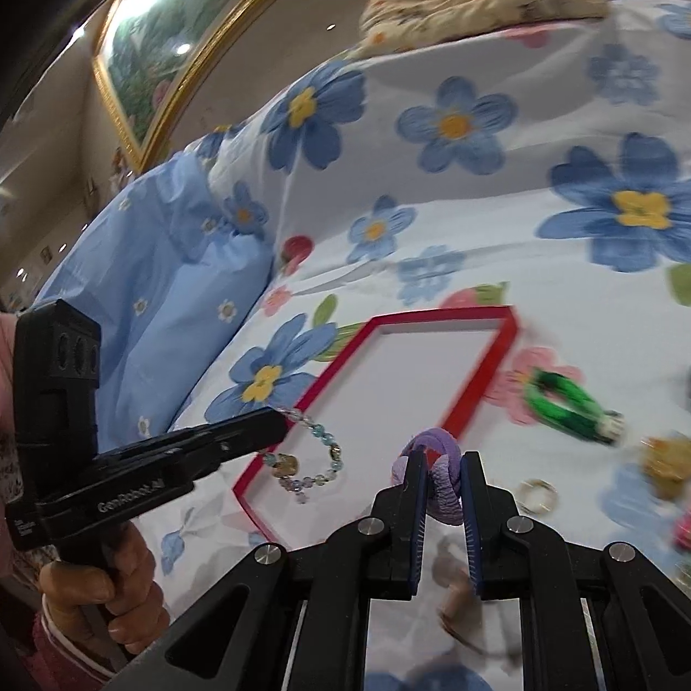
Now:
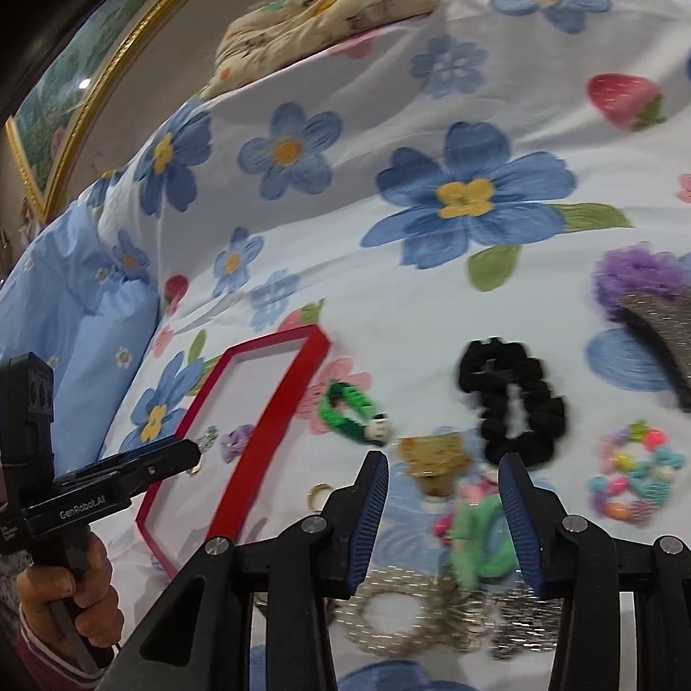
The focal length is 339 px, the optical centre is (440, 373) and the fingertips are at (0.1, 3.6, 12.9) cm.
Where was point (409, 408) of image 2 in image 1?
[634, 408]
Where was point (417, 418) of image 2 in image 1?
[643, 420]
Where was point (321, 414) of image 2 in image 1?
[530, 403]
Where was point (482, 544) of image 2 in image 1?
out of view
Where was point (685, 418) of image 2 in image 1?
out of view
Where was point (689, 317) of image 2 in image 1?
out of view
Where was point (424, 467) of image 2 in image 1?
[672, 470]
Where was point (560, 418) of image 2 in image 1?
out of view
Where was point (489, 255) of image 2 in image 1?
[686, 271]
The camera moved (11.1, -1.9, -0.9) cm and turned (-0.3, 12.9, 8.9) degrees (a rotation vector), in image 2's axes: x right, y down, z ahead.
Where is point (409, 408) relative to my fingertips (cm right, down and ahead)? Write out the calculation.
Same point in image 1: (634, 408)
Lens distortion: too large to triangulate
Depth by eye ≈ 24.6 cm
Right of the camera = (x − centre x) × depth / focal length = (409 − 440) × 24.6 / 339 = -2.2 cm
Down from the camera = (y − centre y) × depth / focal length = (408 − 373) × 24.6 / 339 = 2.5 cm
Offset = (right, down, depth) − fingertips = (-2.2, 2.5, 24.6) − (0.1, 3.6, 12.9) = (-2.3, -1.1, 11.7) cm
Between the fingers? no
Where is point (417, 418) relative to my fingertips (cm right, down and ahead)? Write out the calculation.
Same point in image 1: (643, 420)
Lens distortion: too large to triangulate
Depth by eye ≈ 23.8 cm
Right of the camera = (x − centre x) × depth / focal length = (417 − 440) × 23.8 / 339 = -1.6 cm
Down from the camera = (y − centre y) × depth / focal length = (418 − 373) × 23.8 / 339 = 3.2 cm
Offset = (right, down, depth) − fingertips = (-1.6, 3.2, 23.8) − (0.1, 3.6, 12.9) = (-1.7, -0.4, 10.9) cm
Between the fingers? no
